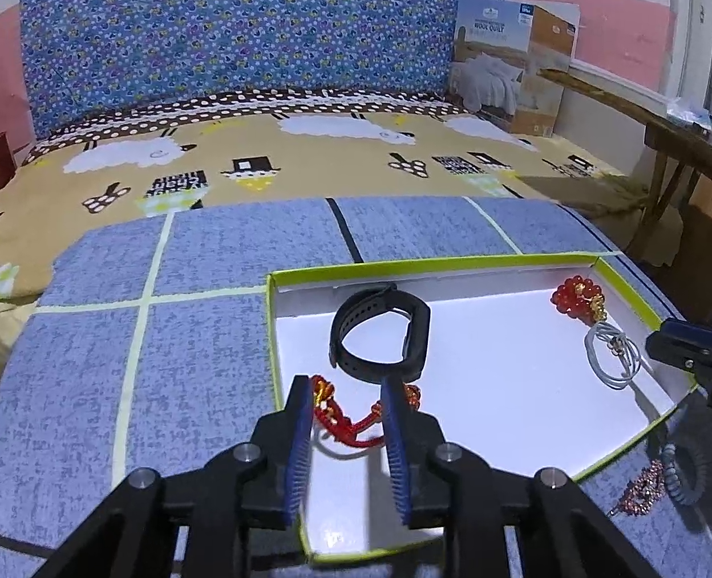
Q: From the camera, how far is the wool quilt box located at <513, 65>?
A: About 96.2 cm.
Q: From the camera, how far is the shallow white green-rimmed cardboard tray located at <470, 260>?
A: About 23.1 cm.
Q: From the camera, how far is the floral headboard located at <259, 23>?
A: About 92.4 cm.
